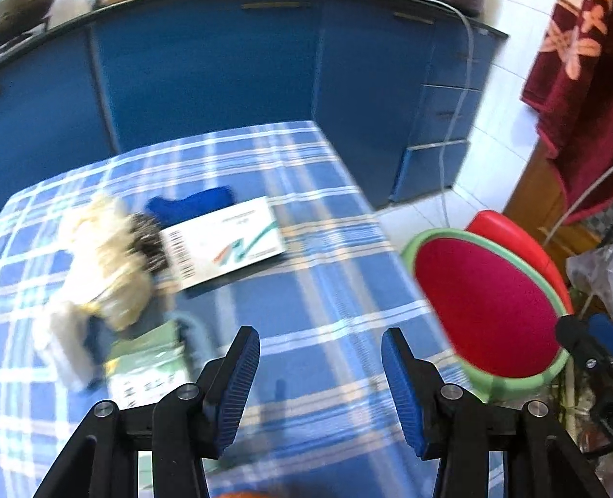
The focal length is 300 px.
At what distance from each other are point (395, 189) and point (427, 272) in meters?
0.76

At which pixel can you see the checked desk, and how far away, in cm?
(330, 274), 24.8 cm

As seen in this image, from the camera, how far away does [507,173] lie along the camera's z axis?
1.00 meters

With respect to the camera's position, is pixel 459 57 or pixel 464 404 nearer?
pixel 464 404

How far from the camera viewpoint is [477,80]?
0.87 meters

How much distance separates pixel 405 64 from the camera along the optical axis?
2.306 feet

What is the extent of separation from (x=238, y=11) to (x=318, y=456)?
26.32 inches

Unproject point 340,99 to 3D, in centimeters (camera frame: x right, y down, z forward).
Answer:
(8.4, -38.9, 70.7)

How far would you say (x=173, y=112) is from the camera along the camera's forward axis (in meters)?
0.53

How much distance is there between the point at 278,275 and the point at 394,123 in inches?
31.16

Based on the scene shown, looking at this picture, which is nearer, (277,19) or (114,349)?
(114,349)

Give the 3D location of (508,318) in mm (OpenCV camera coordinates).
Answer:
(314, 109, 383)

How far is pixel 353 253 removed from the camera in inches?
10.35

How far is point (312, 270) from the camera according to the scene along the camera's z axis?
9.85 inches

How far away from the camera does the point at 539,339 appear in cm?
30.7

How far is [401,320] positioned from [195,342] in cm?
15.4

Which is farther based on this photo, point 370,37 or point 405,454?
point 370,37

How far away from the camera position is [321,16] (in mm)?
514
